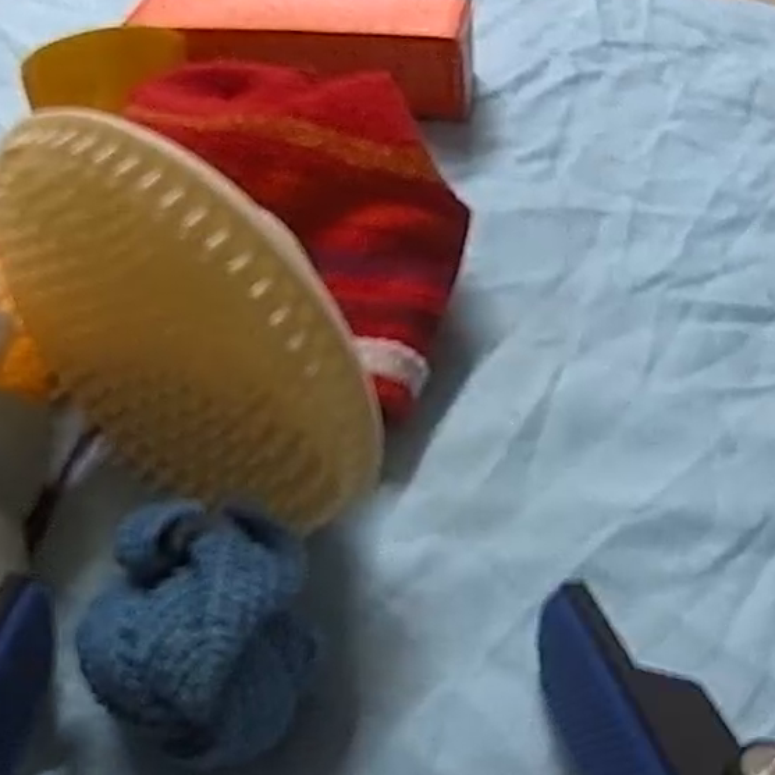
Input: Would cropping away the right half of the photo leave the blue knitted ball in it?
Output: yes
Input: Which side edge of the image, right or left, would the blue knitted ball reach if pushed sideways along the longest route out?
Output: right
